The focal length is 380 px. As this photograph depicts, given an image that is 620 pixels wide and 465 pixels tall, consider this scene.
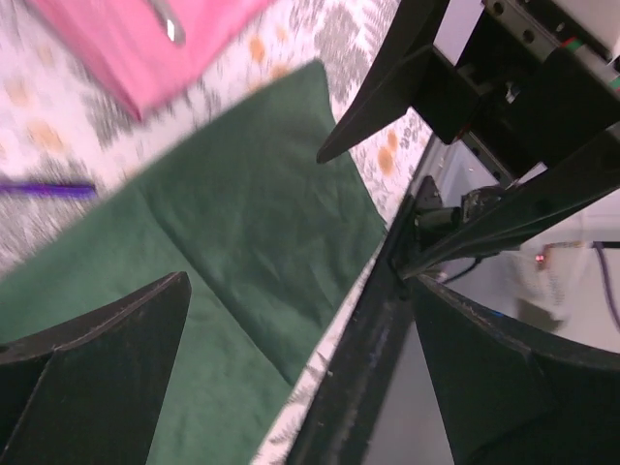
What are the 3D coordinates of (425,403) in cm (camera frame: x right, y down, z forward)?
(18.6, 25.2, 56.8)

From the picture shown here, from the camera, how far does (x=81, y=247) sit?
239mm

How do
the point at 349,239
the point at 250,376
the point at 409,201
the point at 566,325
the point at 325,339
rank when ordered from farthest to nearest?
the point at 566,325 → the point at 409,201 → the point at 349,239 → the point at 325,339 → the point at 250,376

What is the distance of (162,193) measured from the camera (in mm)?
281

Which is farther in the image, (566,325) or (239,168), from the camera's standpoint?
(566,325)

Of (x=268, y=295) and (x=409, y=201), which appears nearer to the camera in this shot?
(x=268, y=295)

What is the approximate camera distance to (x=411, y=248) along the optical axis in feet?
1.81

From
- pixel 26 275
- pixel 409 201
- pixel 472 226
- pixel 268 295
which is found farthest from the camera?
pixel 409 201

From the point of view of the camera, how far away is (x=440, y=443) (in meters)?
0.60

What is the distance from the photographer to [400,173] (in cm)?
55.8

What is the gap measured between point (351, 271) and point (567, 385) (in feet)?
1.26

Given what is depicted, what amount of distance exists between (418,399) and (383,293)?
182 mm

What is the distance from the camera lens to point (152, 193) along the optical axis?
276 mm

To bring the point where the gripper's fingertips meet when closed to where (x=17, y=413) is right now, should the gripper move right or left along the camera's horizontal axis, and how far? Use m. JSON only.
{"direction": "left", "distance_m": 0.045}

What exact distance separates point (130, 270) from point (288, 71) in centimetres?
25.8

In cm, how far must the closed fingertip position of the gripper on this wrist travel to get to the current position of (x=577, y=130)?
14.0

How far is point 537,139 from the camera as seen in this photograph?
0.611ft

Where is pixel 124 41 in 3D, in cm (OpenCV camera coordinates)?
(-12.3, -13.5, 26.0)

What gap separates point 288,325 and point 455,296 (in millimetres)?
266

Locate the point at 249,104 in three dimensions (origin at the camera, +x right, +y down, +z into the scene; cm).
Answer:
(-4.9, -12.2, 35.0)

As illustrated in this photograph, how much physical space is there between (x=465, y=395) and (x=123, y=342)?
0.297ft

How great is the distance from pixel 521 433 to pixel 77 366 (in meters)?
0.09

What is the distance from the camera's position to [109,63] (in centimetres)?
24.9

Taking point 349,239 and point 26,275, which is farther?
point 349,239

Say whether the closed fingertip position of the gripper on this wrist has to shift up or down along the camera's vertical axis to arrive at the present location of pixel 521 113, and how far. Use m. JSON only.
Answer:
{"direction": "up", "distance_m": 0.078}

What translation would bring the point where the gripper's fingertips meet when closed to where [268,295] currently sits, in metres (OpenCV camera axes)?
(-0.029, 0.037, 0.200)

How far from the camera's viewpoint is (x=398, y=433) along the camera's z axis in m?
0.50
